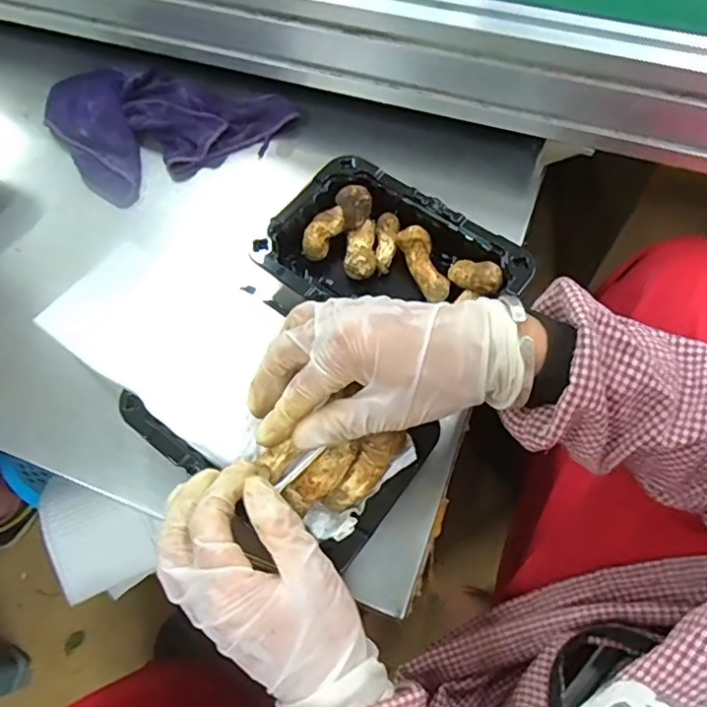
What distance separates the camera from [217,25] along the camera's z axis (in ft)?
1.56

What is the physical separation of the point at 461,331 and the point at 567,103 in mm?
250

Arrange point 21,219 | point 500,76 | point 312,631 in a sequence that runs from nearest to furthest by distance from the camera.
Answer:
point 312,631 → point 500,76 → point 21,219

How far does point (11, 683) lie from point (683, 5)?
1.17 meters

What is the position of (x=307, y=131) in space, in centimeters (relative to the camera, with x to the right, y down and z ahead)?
(-4.3, -20.7, 52.8)

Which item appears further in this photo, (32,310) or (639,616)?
(32,310)

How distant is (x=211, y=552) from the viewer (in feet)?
0.92

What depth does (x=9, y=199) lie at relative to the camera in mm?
500

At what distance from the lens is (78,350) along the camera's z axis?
0.42m

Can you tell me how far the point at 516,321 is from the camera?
11.38 inches

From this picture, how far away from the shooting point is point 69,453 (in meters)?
0.40

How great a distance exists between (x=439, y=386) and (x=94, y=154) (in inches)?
15.99

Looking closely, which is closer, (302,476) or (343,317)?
(343,317)

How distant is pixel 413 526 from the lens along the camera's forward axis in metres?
0.37

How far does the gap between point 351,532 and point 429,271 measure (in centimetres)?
20.0

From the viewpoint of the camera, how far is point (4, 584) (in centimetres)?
82.1

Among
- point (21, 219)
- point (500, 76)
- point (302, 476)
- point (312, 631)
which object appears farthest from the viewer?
point (21, 219)

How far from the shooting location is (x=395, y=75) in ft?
1.51

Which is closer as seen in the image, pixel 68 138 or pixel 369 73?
pixel 369 73

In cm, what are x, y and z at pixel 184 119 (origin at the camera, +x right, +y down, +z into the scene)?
(-15.2, -21.1, 51.0)

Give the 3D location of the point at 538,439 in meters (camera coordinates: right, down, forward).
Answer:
(0.098, 0.046, 0.300)

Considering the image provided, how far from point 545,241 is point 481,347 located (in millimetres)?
800

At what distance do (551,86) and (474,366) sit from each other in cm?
26.1
